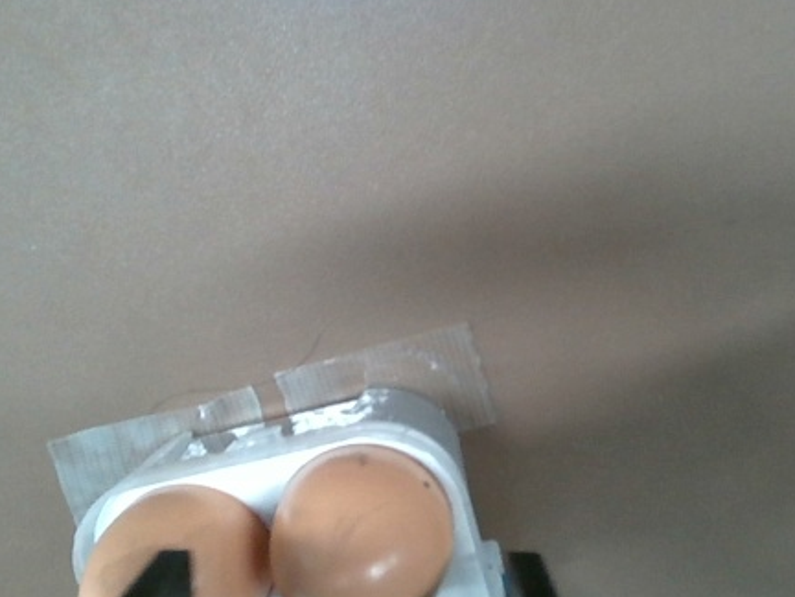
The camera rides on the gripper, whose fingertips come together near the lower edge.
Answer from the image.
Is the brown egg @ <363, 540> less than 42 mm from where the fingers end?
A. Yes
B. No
A. Yes
